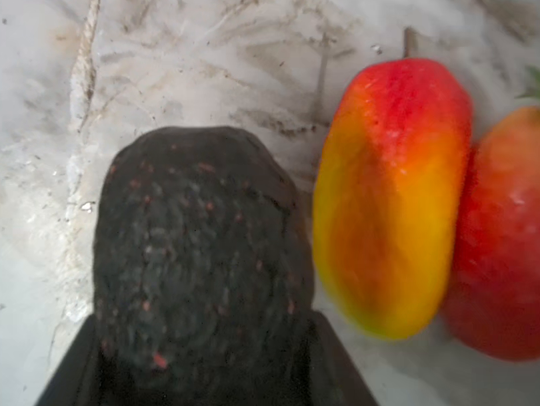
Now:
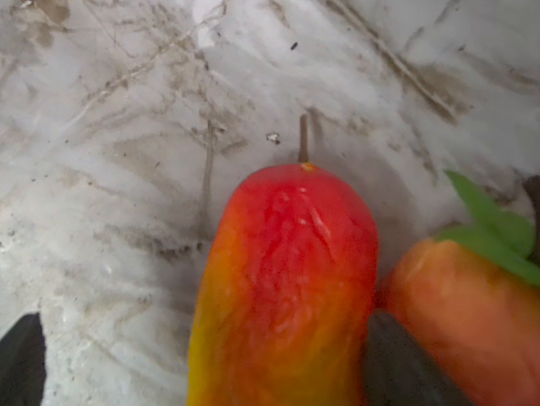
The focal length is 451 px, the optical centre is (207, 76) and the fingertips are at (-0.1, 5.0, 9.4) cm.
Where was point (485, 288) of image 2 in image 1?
out of view
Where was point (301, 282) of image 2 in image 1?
[418, 128]
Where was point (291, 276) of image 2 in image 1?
[410, 124]
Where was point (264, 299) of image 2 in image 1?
[389, 139]
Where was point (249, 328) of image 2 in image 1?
[377, 159]
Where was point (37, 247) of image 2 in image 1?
[183, 122]
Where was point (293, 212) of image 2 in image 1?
[412, 80]
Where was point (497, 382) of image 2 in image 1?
out of view
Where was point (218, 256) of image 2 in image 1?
[344, 118]
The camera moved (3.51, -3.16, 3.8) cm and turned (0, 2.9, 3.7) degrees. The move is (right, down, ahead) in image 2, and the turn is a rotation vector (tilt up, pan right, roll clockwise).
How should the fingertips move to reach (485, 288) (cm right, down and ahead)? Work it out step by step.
Same point in image 1: out of view, so can't triangulate
Estimated depth ~ 8.9 cm
Right of the camera ~ 5.5 cm
Down from the camera ~ 3.9 cm
From the fingertips = (right, down, depth) - fingertips = (5.5, 3.9, 8.9) - (-0.1, 5.0, 9.4) = (5.6, -1.1, -0.5) cm
Between the fingers? no
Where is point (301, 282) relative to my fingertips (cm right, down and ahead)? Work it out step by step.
Same point in image 1: (418, 128)
Lens distortion: small
With the camera's turn undone = (418, 128) rotated by (0, -2.9, -3.7) degrees = (394, 114)
Shift in y = 114 - 282 = -168 px
Pixels from centre = 114 - 76 = 38 px
Depth = (focal length * move down - pixels from centre * move ahead) / shift = (451 * (-3.16) - 38 * 3.8) / (-168) = (-1425.16 - 144.4) / (-168) = -1569.56 / (-168) = 9.3 cm
Right of the camera ~ 1.9 cm
Down from the camera ~ 4.0 cm
From the fingertips = (right, down, depth) - fingertips = (1.9, 4.0, 9.3) - (-0.1, 5.0, 9.4) = (2.0, -1.0, -0.1) cm
Between the fingers? maybe
